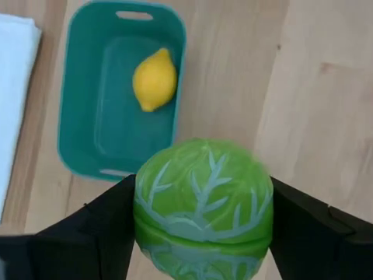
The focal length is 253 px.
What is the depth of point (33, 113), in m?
0.287
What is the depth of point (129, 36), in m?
0.267
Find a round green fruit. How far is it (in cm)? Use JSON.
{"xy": [203, 203], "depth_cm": 7.4}
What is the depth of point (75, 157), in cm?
23.7
